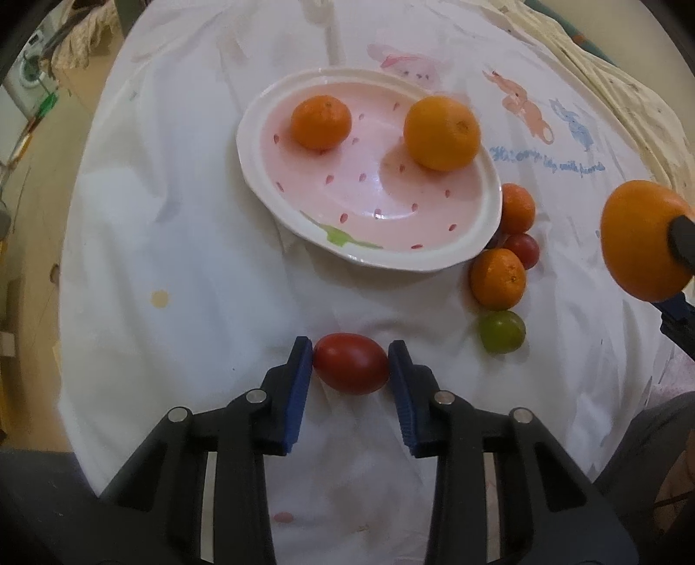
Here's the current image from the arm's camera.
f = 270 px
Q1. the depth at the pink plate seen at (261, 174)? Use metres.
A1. about 0.141 m

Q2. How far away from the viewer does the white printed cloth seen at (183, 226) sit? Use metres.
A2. about 0.128 m

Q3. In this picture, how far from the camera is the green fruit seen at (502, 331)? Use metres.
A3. about 0.153 m

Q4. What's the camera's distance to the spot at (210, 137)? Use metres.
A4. about 0.151 m

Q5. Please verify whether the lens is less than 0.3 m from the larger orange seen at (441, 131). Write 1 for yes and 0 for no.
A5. 1

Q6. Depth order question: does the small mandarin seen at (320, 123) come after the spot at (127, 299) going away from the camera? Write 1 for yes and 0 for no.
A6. 1

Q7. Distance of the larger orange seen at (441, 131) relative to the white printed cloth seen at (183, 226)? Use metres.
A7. about 0.178 m

